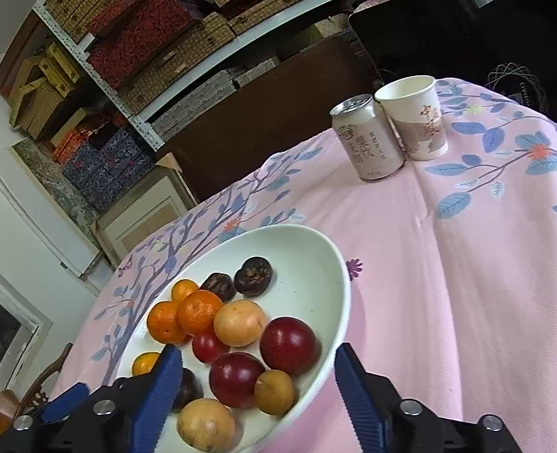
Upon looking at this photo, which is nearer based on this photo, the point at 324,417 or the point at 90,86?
the point at 324,417

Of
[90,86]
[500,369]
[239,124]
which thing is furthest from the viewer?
[90,86]

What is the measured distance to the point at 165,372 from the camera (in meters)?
0.091

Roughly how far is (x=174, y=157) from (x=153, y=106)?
0.240 m

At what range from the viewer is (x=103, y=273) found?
4.587ft

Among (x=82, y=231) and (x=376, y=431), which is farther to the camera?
(x=82, y=231)

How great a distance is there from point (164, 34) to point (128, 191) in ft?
2.321

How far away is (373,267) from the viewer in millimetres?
235

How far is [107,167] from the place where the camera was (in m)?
1.320

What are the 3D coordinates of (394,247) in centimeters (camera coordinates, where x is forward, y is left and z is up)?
(23.8, -9.8, -1.5)

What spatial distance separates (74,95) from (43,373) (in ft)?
4.214

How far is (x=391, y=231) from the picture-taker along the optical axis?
0.835 ft

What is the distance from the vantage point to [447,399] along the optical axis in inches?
4.83

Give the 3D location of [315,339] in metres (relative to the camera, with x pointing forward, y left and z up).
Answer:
(0.182, -0.024, -0.072)

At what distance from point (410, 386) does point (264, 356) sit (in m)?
0.096

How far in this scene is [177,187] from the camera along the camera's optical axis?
1.184 metres

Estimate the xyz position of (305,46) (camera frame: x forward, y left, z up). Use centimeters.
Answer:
(99.8, -11.4, 70.0)

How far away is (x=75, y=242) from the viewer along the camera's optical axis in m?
1.297

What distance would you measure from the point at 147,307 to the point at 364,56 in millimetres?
971

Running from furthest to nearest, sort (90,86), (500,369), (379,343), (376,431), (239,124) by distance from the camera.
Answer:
(90,86) → (239,124) → (379,343) → (500,369) → (376,431)

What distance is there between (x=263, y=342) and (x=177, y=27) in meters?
1.056

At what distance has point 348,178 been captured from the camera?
1.215 feet

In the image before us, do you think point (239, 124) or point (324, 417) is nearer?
point (324, 417)
